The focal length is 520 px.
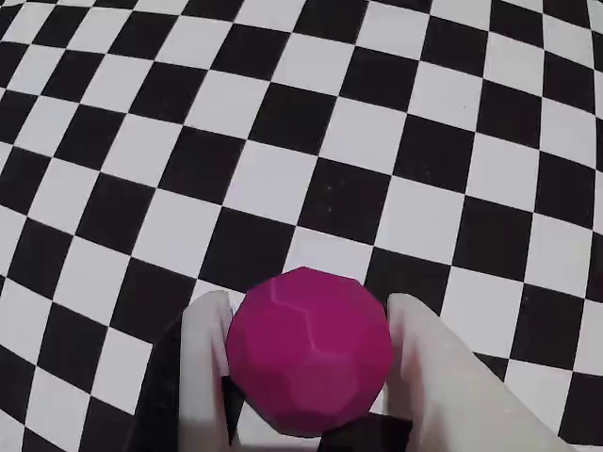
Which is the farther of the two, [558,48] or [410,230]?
[558,48]

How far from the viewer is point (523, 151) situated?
0.140 meters

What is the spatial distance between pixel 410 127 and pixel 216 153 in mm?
54

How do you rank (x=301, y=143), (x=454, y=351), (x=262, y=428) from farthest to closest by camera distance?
(x=301, y=143) → (x=262, y=428) → (x=454, y=351)

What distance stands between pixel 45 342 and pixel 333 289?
83 mm

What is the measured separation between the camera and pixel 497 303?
0.411 ft

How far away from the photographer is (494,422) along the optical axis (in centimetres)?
7.2

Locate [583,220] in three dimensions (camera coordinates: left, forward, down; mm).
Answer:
(-70, 133, 0)

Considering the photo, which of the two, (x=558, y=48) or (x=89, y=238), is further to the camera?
(x=558, y=48)

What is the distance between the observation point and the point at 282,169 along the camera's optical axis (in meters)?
0.136

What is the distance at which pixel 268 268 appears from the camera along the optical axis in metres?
0.127

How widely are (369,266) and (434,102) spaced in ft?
0.173

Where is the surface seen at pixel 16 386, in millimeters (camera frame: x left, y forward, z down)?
(93, 112, 47)

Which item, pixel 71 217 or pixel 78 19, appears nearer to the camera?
pixel 71 217

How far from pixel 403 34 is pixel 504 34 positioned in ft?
0.116

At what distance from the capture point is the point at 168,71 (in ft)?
0.479

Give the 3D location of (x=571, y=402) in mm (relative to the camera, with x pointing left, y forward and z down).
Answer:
(-62, 116, 48)

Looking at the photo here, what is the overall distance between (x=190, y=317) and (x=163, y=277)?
0.082ft

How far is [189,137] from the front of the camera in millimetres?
139

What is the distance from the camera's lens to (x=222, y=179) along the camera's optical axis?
0.135 metres

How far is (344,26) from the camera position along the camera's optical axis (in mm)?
153

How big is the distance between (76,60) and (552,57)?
0.532ft

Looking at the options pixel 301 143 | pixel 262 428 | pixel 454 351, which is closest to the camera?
pixel 454 351
